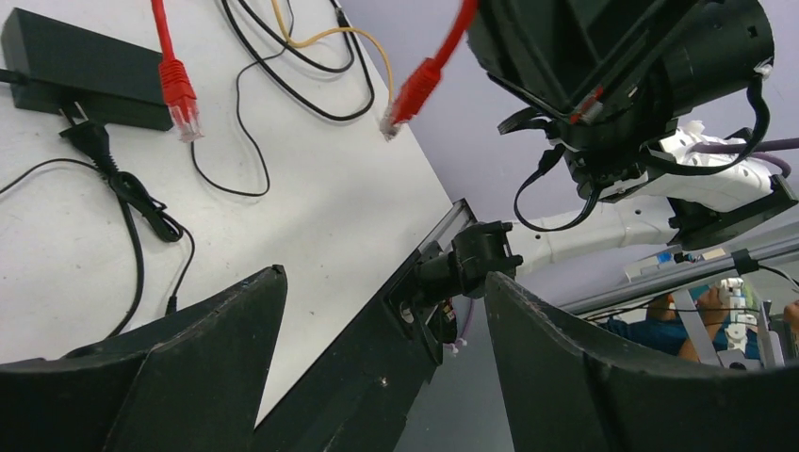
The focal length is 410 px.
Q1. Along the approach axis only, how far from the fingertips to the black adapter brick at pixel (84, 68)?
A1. roughly 18.9 cm

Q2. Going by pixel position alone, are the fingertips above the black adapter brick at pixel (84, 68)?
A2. no

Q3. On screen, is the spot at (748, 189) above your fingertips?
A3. yes

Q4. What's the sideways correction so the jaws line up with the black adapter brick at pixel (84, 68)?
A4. left 22.1 cm

